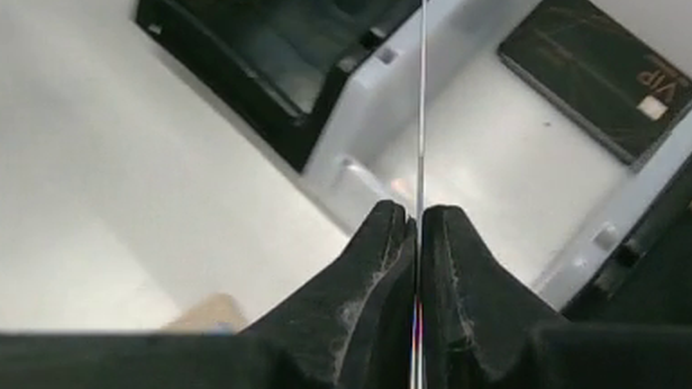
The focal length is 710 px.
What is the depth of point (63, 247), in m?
0.337
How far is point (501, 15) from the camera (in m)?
0.343
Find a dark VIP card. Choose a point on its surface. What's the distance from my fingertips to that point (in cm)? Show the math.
Where the fingertips would meet: pixel (417, 218), depth ≈ 14.9 cm
Dark VIP card: pixel (572, 53), depth ≈ 35.5 cm
Ahead = object depth - fingertip depth = 35.5 - 14.9 = 20.6 cm
Right of the fingertips ≈ 7.4 cm
Down from the fingertips ≈ -5.7 cm
Straight-line distance = sqrt(ahead^2 + right^2 + down^2) = sqrt(20.6^2 + 7.4^2 + (-5.7)^2) = 22.6 cm
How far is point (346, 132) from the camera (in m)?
0.292
